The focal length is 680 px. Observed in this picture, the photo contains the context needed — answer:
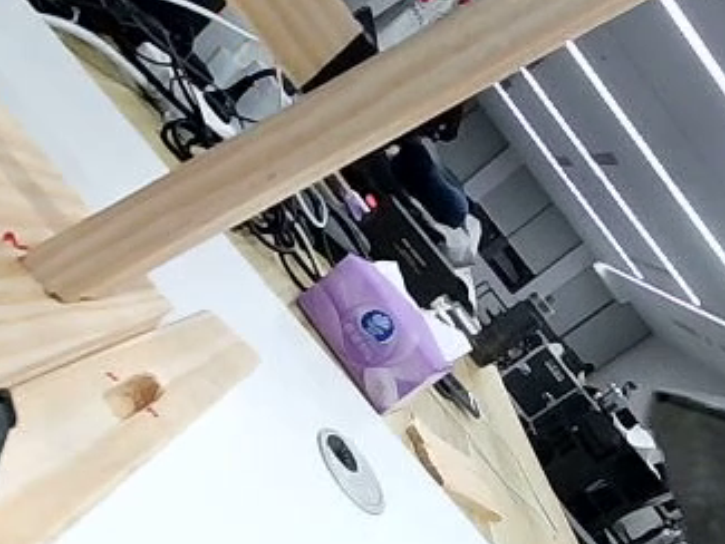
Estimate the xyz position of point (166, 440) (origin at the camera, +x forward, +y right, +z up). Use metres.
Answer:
(0.202, -0.061, -0.052)

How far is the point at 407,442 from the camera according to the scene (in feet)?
1.763

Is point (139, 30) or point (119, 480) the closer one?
point (119, 480)

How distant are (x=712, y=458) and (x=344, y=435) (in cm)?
33.2

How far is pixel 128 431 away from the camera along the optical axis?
19.0cm

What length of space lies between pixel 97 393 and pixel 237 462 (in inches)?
3.79

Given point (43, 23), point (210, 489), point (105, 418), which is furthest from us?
point (43, 23)

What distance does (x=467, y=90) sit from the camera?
19.6 centimetres

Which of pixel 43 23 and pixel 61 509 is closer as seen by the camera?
pixel 61 509

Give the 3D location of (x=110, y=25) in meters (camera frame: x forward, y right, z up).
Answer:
(0.589, -0.210, 0.202)

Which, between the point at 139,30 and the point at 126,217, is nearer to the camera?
the point at 126,217

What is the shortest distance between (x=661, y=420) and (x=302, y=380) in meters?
0.325

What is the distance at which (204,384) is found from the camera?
0.250 m

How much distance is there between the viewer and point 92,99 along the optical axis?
0.435 meters

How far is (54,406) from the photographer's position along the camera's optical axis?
17.3 centimetres

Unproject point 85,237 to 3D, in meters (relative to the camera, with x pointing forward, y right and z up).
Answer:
(0.203, -0.083, 0.010)

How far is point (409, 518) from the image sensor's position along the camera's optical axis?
15.58 inches

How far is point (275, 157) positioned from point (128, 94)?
0.392 meters

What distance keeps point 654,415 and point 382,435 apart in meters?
0.383

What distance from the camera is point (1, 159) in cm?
23.3

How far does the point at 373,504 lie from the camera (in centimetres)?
35.9

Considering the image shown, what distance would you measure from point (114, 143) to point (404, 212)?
0.781 meters

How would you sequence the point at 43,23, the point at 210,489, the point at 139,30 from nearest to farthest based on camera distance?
the point at 210,489 < the point at 43,23 < the point at 139,30
